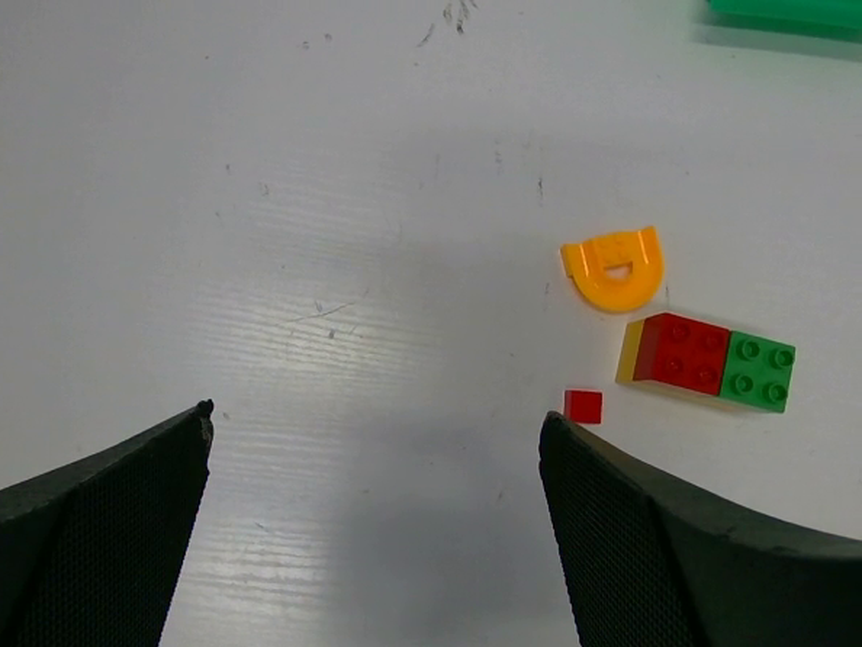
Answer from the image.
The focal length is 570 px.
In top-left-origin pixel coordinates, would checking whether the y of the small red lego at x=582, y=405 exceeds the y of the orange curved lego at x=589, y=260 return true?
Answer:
Yes.
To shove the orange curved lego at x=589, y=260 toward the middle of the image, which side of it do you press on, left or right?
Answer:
Right.
